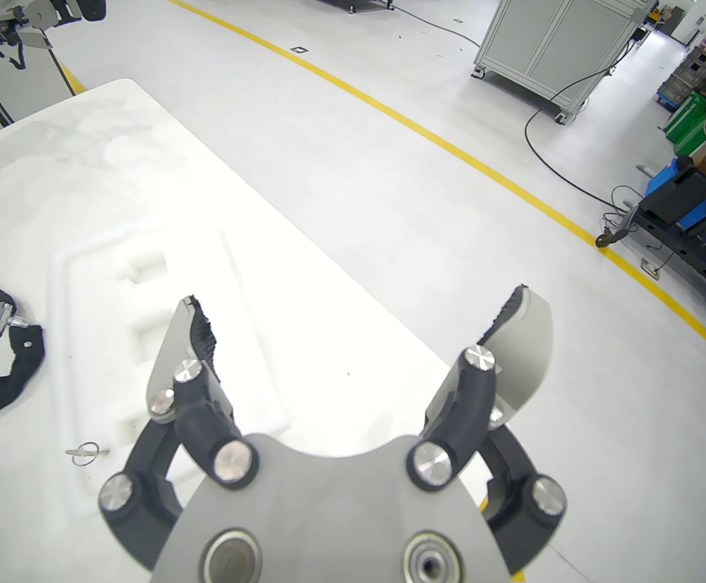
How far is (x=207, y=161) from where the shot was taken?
0.458 metres

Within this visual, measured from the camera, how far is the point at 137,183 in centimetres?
42.1

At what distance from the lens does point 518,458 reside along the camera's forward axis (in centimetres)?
7.6

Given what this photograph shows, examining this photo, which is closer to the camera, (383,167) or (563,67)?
(383,167)

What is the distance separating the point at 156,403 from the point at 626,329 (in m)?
1.738

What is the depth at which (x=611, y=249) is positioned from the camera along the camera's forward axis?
1.373m

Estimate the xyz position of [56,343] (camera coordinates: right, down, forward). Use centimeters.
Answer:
(-31.6, 6.8, 27.3)

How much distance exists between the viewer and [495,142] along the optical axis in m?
1.736

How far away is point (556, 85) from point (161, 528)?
3.022 m

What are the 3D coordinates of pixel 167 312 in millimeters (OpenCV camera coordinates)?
(-200, 35, 299)

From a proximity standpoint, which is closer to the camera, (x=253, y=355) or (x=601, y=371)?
(x=253, y=355)

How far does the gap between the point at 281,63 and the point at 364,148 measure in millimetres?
1113

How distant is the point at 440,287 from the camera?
1109mm

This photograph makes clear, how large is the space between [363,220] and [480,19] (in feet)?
13.502

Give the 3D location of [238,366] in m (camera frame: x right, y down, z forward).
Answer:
(-0.110, 0.089, 0.278)

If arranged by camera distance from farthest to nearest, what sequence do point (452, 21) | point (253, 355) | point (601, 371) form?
1. point (452, 21)
2. point (601, 371)
3. point (253, 355)

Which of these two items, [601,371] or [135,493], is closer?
[135,493]

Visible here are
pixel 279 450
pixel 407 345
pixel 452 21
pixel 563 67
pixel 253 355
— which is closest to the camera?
pixel 279 450

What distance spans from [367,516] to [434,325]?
3.412 feet

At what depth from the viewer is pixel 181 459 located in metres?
0.232

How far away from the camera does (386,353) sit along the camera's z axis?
0.332 m

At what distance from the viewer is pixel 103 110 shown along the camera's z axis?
0.493m

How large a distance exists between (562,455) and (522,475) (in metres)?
1.166
